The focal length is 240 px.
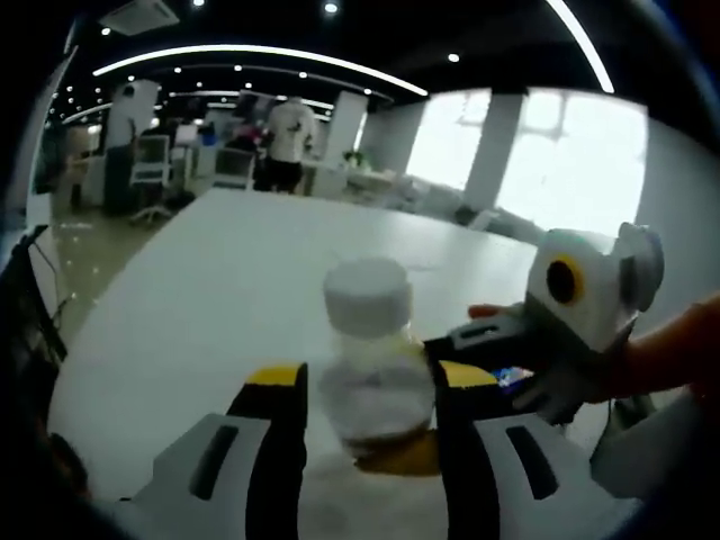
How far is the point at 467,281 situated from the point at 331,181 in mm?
2742

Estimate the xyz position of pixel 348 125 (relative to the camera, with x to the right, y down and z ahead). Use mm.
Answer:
(-519, -3329, 5058)

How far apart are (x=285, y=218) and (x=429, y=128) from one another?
4.31 meters

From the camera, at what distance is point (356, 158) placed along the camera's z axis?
318.8 centimetres

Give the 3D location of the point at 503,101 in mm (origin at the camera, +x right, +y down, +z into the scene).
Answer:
(1861, -2254, 2367)

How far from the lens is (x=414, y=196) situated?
2845 millimetres

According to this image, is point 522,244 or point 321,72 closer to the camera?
point 522,244

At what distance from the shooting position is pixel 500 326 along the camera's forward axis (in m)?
0.14

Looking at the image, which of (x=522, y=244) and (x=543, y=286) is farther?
(x=522, y=244)

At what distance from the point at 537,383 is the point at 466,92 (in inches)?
174.23

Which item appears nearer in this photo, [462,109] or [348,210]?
[348,210]

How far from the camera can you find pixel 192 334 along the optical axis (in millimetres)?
223

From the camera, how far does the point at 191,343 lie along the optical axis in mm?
211

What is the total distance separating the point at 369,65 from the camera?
3.44 meters

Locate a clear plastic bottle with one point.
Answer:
(374, 366)

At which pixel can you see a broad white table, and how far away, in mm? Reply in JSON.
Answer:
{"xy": [225, 293], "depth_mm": 312}

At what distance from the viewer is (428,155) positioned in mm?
3986

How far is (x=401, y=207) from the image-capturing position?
287.4 centimetres
